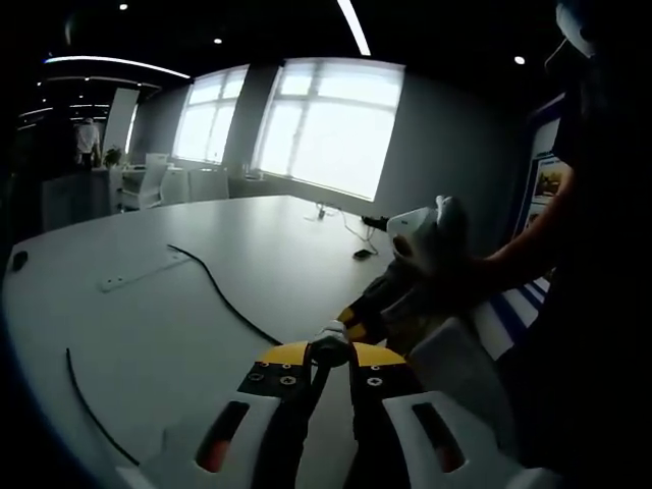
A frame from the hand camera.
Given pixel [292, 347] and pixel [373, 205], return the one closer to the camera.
Pixel [292, 347]

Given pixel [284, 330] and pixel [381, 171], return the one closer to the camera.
Pixel [284, 330]

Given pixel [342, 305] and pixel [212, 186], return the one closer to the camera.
Pixel [342, 305]

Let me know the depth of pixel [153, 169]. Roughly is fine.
1.8 m

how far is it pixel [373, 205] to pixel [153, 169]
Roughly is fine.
2.7 m

